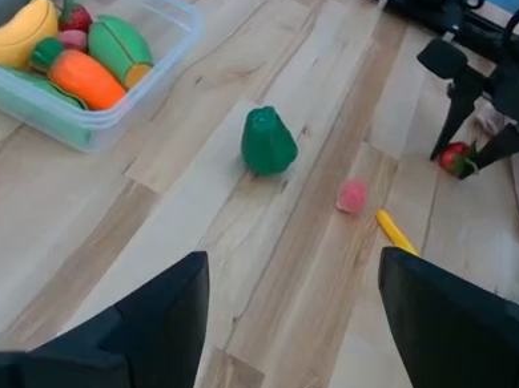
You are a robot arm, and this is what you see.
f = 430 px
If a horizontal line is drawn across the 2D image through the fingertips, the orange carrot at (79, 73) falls above it.
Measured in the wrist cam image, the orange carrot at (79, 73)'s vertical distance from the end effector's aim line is 1.1 inches up.
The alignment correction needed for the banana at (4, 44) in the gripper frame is 8.4 inches to the left and 2.0 inches up.
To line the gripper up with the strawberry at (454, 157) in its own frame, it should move 7.9 inches to the right and 2.5 inches down.
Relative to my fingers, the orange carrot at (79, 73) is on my left.
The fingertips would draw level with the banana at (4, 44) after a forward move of 10.6 inches.
